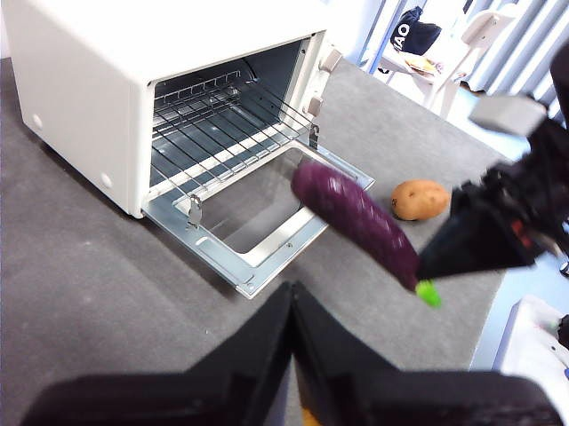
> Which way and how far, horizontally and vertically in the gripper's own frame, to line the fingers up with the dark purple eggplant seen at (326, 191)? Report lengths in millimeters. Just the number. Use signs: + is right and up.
(27, -24)
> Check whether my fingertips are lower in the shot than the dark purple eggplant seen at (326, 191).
yes
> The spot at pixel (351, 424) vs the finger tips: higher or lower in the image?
lower
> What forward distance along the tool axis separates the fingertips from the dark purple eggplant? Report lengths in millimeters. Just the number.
200
